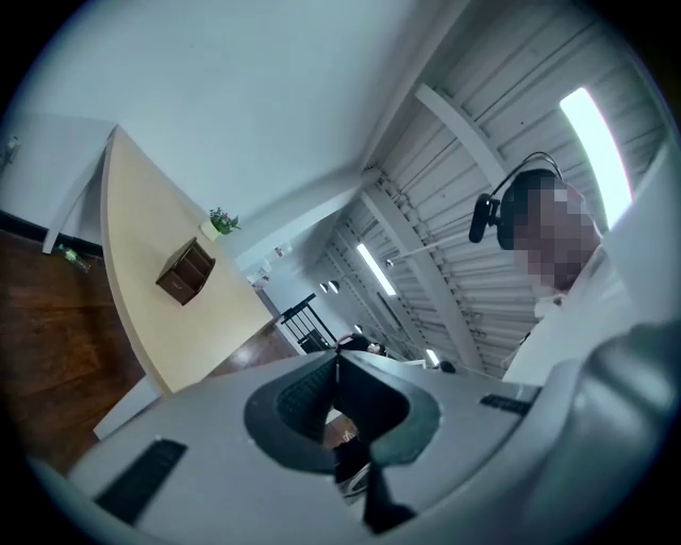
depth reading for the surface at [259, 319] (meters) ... 0.82
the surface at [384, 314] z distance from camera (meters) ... 4.46
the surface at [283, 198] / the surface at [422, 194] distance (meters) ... 1.72
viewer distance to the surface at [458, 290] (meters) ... 2.24
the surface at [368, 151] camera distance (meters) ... 1.60
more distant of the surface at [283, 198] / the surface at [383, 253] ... surface at [383, 253]
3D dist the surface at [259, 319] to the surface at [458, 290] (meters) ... 2.75
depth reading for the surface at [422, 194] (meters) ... 1.82
